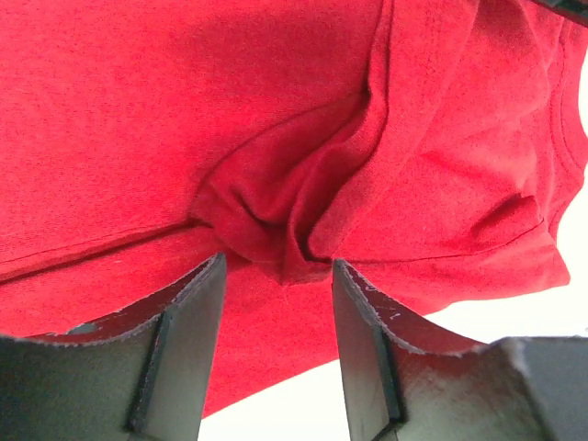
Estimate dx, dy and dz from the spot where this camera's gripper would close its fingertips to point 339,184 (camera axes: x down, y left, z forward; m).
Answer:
(-0.035, -0.026, 0.009)

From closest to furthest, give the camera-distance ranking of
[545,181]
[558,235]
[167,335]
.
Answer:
[167,335]
[545,181]
[558,235]

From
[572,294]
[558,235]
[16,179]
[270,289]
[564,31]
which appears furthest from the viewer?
[572,294]

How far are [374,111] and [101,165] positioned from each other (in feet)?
0.368

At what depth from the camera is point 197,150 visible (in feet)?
0.487

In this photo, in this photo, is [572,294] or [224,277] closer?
[224,277]

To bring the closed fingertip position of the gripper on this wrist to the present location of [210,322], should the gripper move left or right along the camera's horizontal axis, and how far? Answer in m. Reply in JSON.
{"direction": "left", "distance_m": 0.022}

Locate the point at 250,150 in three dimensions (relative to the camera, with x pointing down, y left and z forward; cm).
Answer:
(-3.0, 1.8, 15.0)

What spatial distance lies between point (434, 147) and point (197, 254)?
5.04 inches

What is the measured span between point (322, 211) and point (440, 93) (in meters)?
0.073

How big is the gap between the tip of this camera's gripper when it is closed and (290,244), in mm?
10

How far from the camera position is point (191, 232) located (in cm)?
15.8

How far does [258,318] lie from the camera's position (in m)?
0.195

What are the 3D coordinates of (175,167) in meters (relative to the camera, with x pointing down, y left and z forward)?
(-0.023, 0.048, 0.148)

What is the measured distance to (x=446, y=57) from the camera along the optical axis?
0.154 m

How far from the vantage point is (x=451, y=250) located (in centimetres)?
23.2

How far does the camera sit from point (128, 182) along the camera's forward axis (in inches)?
5.67

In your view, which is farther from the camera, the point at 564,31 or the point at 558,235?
the point at 558,235

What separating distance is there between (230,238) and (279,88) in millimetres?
66

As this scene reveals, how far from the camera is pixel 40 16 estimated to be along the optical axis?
0.391ft

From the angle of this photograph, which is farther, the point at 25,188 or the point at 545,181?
the point at 545,181

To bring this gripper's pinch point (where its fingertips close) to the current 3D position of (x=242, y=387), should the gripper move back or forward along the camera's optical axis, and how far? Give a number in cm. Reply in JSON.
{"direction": "forward", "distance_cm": 5.8}

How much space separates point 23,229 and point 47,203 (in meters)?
0.013

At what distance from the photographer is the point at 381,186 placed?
160 millimetres

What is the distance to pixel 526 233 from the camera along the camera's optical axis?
0.764 feet

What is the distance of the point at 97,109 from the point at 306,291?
5.22 inches

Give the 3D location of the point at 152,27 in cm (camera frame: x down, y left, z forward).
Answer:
(-7.2, 5.1, 13.0)
